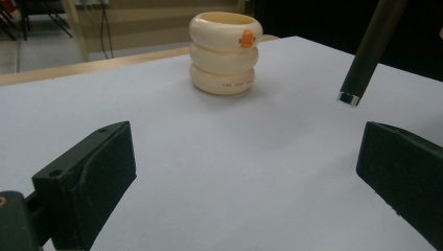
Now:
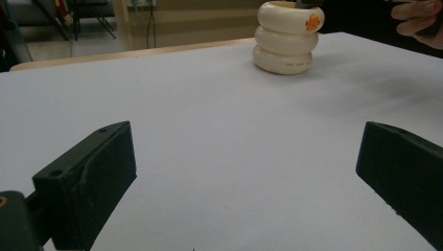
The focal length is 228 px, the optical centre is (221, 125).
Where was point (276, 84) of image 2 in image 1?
[213, 108]
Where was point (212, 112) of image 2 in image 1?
hidden
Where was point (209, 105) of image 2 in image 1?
hidden
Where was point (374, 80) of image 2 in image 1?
[321, 95]
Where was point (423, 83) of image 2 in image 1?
[369, 96]
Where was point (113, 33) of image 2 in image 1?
[68, 32]
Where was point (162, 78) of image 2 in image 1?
[77, 110]
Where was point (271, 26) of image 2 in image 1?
[204, 43]
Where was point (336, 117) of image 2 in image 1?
[273, 151]
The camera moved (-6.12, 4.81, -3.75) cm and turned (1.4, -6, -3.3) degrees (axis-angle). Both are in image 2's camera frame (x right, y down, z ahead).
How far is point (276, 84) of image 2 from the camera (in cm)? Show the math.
Match in image 1: (213, 108)
Lens distortion: small
With the camera's turn undone = (213, 108) rotated by (-1.4, 6, 3.3) degrees = (238, 114)
Shift in x = 238 - 276 = -38 px
Pixels from centre = 238 - 221 = 17 px
Depth = (focal length * move right - pixels from centre * move ahead) / shift = (228 * (-6.12) - 17 * (-3.75)) / (-38) = (-1395.36 - (-63.75)) / (-38) = -1331.61 / (-38) = 35.0 cm
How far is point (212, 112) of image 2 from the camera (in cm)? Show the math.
Match in image 1: hidden, so can't triangulate
Estimated depth ~ 27.0 cm
